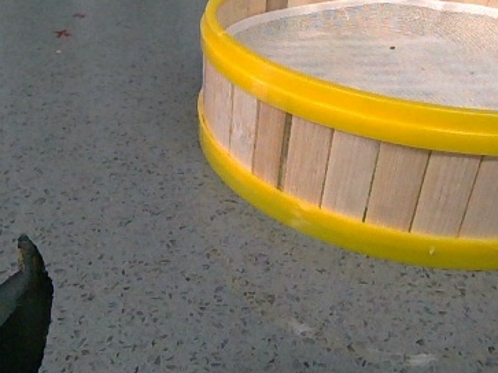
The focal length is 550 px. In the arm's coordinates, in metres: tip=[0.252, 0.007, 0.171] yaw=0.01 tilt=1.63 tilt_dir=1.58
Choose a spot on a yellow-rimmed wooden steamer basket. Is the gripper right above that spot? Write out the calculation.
Yellow-rimmed wooden steamer basket: pixel (425, 110)
Where the gripper would land: below the image
Gap right in the image ≈ 0.060 m
Gap up in the image ≈ 0.092 m
Image right, in the arm's axes = (cos(yaw), sin(yaw)) = (cos(0.01), sin(0.01)) = (1.000, 0.010)
Image up, in the arm's axes = (-sin(yaw), cos(yaw)) = (-0.010, 1.000)
Move = gap right × image right + gap up × image up = 0.060 × (1.000, 0.010) + 0.092 × (-0.010, 1.000) = (0.059, 0.093) m
Target = tip + move = (0.252, 0.007) + (0.059, 0.093) = (0.311, 0.100) m
Length of the move = √(0.059² + 0.093²) = 0.110 m
Lined up (within 0.02 m)? 0.110 ≥ 0.02, so no
